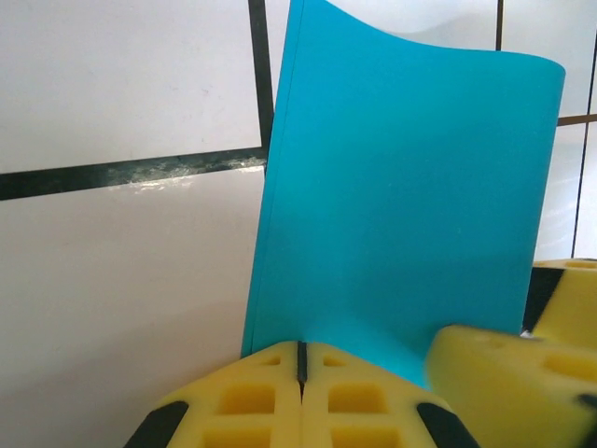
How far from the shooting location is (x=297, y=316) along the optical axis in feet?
0.299

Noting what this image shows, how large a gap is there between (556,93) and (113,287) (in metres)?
0.123

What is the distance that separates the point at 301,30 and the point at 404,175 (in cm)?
4.4

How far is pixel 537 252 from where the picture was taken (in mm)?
180

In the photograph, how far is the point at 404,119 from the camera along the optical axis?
0.097m

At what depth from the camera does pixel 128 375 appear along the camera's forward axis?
7.1 cm

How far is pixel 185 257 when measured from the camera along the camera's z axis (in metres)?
0.074

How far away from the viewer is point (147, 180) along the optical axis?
0.221 feet

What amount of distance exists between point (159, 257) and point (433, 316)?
0.078 m

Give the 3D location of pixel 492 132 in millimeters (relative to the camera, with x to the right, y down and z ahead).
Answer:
(55, -26, 103)

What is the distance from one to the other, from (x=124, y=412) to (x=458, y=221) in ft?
0.311

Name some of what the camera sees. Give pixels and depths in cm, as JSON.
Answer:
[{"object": "paper", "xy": [402, 204], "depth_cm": 10.0}]

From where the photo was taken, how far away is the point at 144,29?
63 mm

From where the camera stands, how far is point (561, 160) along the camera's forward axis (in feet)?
0.592

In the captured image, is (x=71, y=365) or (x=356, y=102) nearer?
(x=71, y=365)

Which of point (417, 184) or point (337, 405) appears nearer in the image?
point (337, 405)

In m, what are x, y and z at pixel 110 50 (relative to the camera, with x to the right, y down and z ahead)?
(-0.031, -0.029, 0.061)

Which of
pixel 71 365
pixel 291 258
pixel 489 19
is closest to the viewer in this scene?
pixel 71 365
